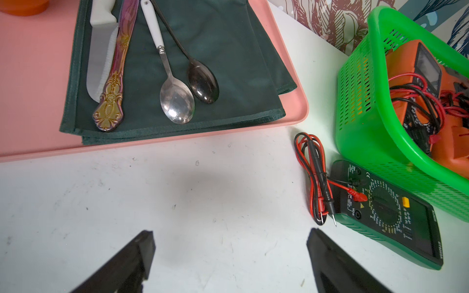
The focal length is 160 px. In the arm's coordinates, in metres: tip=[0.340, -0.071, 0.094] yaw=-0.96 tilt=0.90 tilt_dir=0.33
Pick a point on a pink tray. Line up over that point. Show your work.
Pink tray: at (38, 76)
Where the gripper would land: (205, 226)
Offset right in the picture: about -0.176 m
Offset up in the picture: about 0.132 m
Picture right, in the arm's axes = (cos(yaw), sin(yaw)) = (cos(-0.96), sin(-0.96)) = (0.574, -0.819)
Picture up, in the arm's axes = (-sin(yaw), cos(yaw)) = (0.819, 0.574)
Move = offset right * picture right + offset up * picture up = -0.176 * (0.574, -0.819) + 0.132 * (0.819, 0.574) = (0.007, 0.220) m
Target = tip + move = (0.340, -0.071) + (0.007, 0.220) = (0.347, 0.149) m
Length of the move = sqrt(0.007^2 + 0.220^2) = 0.220 m
Lined up before the move (within 0.02 m)? 0.220 >= 0.02, so no
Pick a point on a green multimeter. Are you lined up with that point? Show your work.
Green multimeter: at (389, 215)
Where the gripper would land: (205, 226)
Offset right in the picture: about 0.233 m
Offset up in the picture: about 0.008 m
Picture right, in the arm's axes = (cos(yaw), sin(yaw)) = (cos(-0.96), sin(-0.96)) = (0.574, -0.819)
Picture up, in the arm's axes = (-sin(yaw), cos(yaw)) = (0.819, 0.574)
Move = offset right * picture right + offset up * picture up = 0.233 * (0.574, -0.819) + 0.008 * (0.819, 0.574) = (0.140, -0.186) m
Target = tip + move = (0.340, -0.071) + (0.140, -0.186) = (0.480, -0.257) m
Length of the move = sqrt(0.140^2 + (-0.186)^2) = 0.233 m
Lined up (within 0.02 m)? 0.233 >= 0.02, so no
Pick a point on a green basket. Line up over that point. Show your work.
Green basket: at (380, 101)
Where the gripper would land: (205, 226)
Offset right in the picture: about 0.162 m
Offset up in the picture: about 0.113 m
Picture right, in the arm's axes = (cos(yaw), sin(yaw)) = (cos(-0.96), sin(-0.96)) = (0.574, -0.819)
Picture up, in the arm's axes = (-sin(yaw), cos(yaw)) = (0.819, 0.574)
Move = offset right * picture right + offset up * picture up = 0.162 * (0.574, -0.819) + 0.113 * (0.819, 0.574) = (0.186, -0.068) m
Target = tip + move = (0.340, -0.071) + (0.186, -0.068) = (0.526, -0.139) m
Length of the move = sqrt(0.186^2 + (-0.068)^2) = 0.198 m
Lined up before the move (within 0.02 m)? 0.198 >= 0.02, so no
